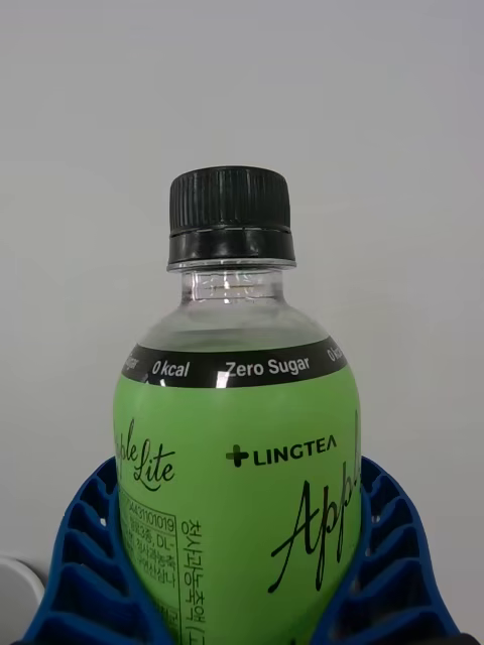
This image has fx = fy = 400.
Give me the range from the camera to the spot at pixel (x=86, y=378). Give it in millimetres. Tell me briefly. The depth of the spot at pixel (x=86, y=378) is 226 millimeters.
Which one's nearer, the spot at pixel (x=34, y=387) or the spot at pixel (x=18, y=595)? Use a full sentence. Of the spot at pixel (x=34, y=387) and the spot at pixel (x=18, y=595), the one in front from the camera's view is the spot at pixel (x=34, y=387).
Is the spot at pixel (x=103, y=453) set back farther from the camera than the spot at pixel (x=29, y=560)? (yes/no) no
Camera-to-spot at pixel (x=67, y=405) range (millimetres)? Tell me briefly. The depth of the spot at pixel (x=67, y=405) is 228 millimeters.
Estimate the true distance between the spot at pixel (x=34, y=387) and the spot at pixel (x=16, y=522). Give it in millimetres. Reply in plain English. Straight-line distance, the spot at pixel (x=34, y=387) to the spot at pixel (x=16, y=522): 105 millimeters.
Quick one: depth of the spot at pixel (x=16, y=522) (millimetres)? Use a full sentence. The distance from the camera to the spot at pixel (x=16, y=522) is 262 millimeters.
